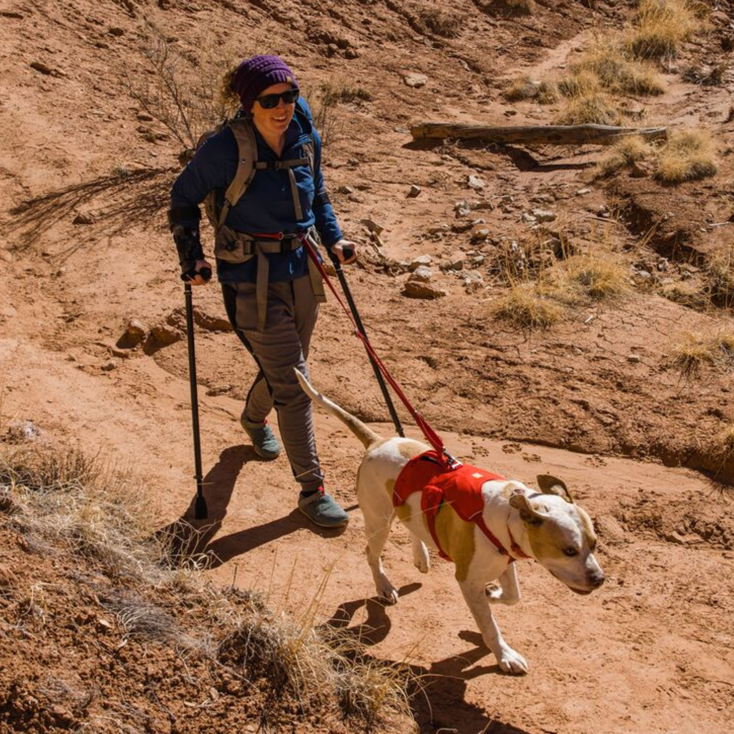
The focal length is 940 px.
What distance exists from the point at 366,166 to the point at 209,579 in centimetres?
698

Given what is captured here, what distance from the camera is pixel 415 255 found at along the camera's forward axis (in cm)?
902

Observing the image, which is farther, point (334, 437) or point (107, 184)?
point (107, 184)

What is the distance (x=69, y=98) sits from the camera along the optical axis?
10.5 meters

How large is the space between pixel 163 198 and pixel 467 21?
26.8 feet

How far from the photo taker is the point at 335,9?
14.3 metres

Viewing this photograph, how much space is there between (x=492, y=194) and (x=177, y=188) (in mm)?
6007

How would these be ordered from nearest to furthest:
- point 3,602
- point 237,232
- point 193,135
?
1. point 3,602
2. point 237,232
3. point 193,135

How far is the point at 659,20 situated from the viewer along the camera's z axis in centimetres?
1496

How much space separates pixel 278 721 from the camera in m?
3.65

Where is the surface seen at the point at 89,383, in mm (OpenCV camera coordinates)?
(-2033, 124, 6887)

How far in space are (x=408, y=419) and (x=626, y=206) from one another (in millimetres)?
4312

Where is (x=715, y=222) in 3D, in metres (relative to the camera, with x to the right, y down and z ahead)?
(3.41, -1.42, 9.22)

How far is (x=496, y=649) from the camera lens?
428cm

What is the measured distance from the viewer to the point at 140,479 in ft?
18.8

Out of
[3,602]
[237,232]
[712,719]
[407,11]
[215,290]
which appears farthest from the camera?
[407,11]

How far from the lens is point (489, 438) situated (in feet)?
21.8

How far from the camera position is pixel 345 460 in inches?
250

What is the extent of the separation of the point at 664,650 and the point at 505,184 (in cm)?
699

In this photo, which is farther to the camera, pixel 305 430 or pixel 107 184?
pixel 107 184

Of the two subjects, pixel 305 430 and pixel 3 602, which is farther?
pixel 305 430

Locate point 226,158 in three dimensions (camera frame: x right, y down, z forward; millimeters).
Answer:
(-726, -1073, 4844)

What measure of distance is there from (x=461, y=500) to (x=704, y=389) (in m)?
3.58
